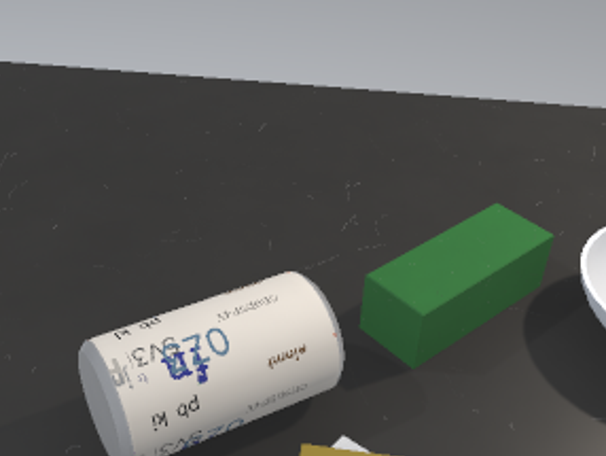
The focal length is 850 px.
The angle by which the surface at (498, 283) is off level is 89 degrees.
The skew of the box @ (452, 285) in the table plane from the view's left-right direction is 41 degrees.
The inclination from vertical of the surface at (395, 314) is 0 degrees.
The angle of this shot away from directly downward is 54 degrees.
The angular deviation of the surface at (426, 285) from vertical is 90 degrees.
